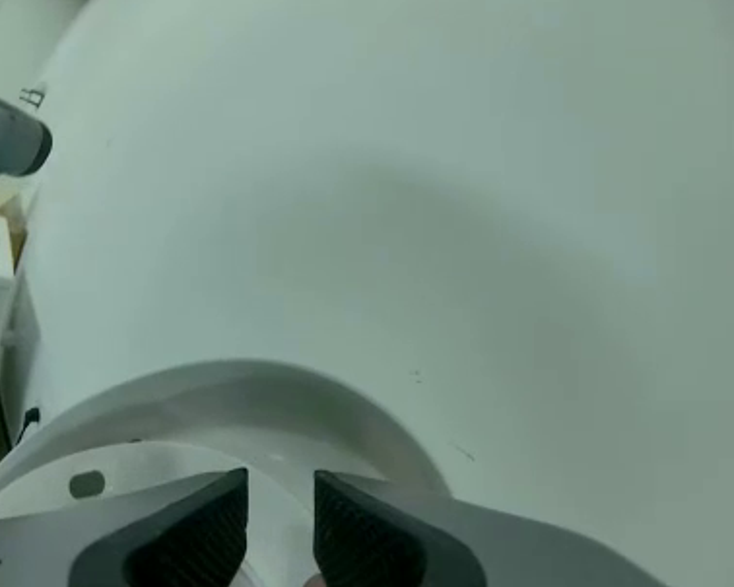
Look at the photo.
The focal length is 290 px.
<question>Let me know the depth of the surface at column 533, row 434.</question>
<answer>19.0 cm.</answer>
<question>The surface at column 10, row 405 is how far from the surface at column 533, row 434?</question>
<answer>119.0 cm.</answer>
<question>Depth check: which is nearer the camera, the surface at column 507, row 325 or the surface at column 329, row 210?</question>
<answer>The surface at column 507, row 325.</answer>
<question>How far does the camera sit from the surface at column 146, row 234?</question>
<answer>32.7 cm.</answer>
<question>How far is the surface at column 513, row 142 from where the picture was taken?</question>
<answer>23.8 cm.</answer>
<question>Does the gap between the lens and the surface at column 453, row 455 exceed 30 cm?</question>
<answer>Nope.</answer>
